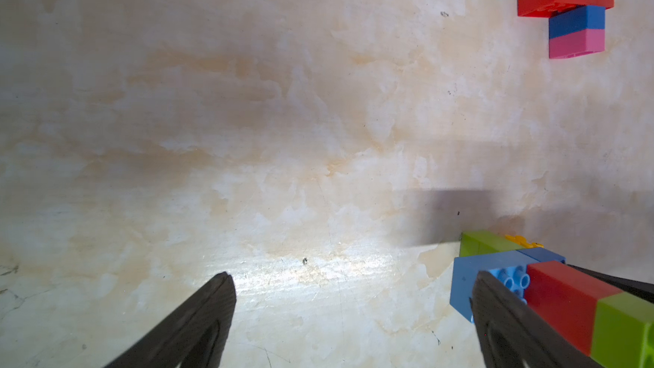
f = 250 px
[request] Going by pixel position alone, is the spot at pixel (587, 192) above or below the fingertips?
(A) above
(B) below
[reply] A
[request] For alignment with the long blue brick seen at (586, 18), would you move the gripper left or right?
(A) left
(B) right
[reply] B
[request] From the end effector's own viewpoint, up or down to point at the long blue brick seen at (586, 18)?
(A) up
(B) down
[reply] A
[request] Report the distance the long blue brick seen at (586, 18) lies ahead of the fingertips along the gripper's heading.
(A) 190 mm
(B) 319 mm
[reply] A
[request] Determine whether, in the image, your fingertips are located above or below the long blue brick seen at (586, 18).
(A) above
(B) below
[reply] B
